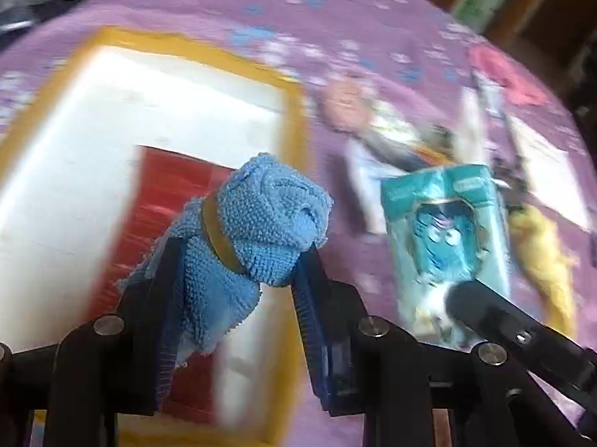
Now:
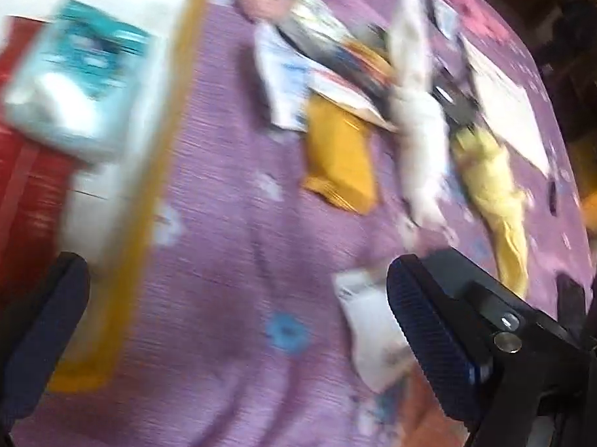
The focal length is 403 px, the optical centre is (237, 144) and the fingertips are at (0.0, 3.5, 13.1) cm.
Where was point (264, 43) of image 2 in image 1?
[356, 160]
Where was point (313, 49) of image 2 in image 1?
[391, 156]
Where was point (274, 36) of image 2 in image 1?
[362, 151]
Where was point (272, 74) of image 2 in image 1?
[367, 187]
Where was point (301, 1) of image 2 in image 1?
[376, 111]
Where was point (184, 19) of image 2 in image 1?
[282, 136]
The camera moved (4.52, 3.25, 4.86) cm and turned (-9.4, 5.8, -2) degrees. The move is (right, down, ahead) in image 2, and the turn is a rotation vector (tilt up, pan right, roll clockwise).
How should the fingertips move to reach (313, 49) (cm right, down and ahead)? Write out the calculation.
In image 1: (391, 156)
Lens distortion: small
Corrected for the turn = (391, 156) rotated by (9.4, -5.8, 2) degrees = (347, 95)
Shift in y = 95 - 49 = 46 px
Pixels from centre = 95 - 144 = -49 px
Depth = (focal length · move down - pixels from centre · move ahead) / shift = (403 · 3.25 - (-49) · 4.86) / 46 = (1309.75 - (-238.14)) / 46 = 1547.89 / 46 = 33.6 cm
Right of the camera ≈ 6.6 cm
Down from the camera ≈ -8.1 cm
Offset = (right, down, depth) - fingertips = (6.6, -8.1, 33.6) - (0.0, 3.5, 13.1) = (6.6, -11.6, 20.5) cm
Between the fingers? no
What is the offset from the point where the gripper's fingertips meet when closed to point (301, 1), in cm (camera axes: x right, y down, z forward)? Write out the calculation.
In image 1: (376, 111)
Lens distortion: too large to triangulate
Depth ≈ 32.4 cm
Right of the camera ≈ 5.4 cm
Down from the camera ≈ -12.1 cm
Offset = (right, down, depth) - fingertips = (5.4, -12.1, 32.4) - (0.0, 3.5, 13.1) = (5.4, -15.6, 19.3) cm
Between the fingers? no
